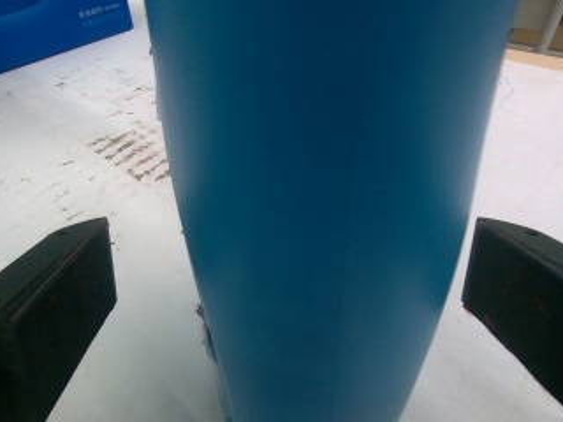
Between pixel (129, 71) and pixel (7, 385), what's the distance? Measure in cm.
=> about 37.2 cm
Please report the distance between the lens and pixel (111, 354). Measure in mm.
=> about 164 mm
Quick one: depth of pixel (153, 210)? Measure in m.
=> about 0.231 m
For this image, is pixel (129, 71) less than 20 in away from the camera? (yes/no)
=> yes
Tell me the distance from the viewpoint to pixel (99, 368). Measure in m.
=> about 0.160 m
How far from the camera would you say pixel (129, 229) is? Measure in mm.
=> about 219 mm
